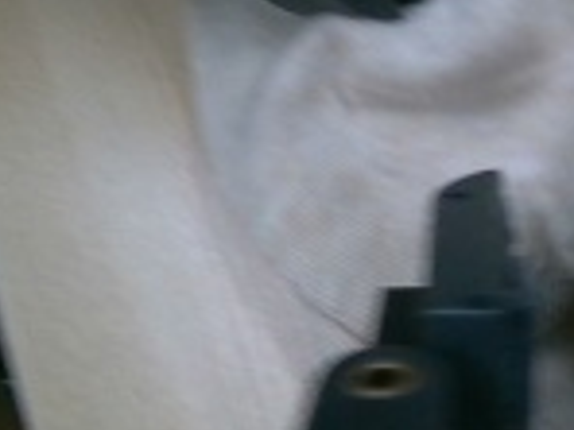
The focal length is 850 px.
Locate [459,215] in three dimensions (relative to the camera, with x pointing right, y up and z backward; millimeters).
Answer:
(17, 0, -83)

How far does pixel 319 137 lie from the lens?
0.11 meters

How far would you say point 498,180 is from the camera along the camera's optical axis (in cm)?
8.8

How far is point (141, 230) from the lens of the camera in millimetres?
149

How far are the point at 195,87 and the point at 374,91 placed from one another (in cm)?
5.2

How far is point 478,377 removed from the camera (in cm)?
6.7

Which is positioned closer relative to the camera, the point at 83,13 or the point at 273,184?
the point at 273,184

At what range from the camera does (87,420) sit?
141 mm

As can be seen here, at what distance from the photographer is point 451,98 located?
103 millimetres

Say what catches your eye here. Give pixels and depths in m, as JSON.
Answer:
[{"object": "cloth", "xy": [541, 83], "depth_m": 0.098}]

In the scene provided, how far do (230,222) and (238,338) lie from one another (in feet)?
0.06

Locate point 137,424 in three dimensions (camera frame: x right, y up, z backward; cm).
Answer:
(-2.1, -3.2, -13.8)

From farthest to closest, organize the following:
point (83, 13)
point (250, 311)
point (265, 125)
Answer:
point (83, 13)
point (250, 311)
point (265, 125)

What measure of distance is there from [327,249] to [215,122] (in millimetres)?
39

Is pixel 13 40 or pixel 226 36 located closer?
pixel 226 36

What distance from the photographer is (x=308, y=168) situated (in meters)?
0.11

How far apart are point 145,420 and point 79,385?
1.3 cm

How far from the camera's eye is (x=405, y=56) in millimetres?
103
